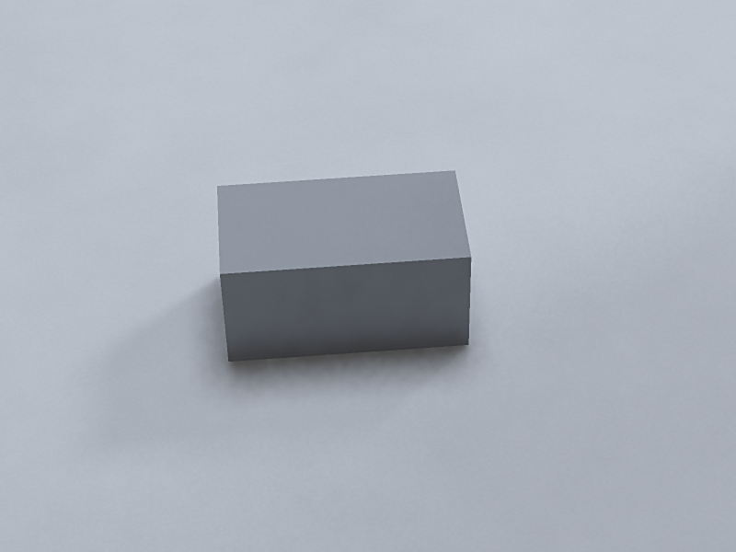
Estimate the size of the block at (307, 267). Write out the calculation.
True size ~ 5.9 cm
Endpoints: (219, 273), (470, 257)
Apparent size = sqrt((470 - 219)**2 + (273 - 257)**2) = 252 px
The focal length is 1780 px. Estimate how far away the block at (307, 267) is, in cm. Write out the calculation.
Depth = focal length * true size / apparent size = 1780 * 5.9 / 252 = 41.7 cm
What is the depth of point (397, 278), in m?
0.422
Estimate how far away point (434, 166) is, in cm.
49.1
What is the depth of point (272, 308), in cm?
42.5
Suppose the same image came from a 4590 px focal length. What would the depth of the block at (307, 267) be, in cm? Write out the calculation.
Depth = focal length * true size / apparent size = 4590 * 5.9 / 252 = 107.5 cm
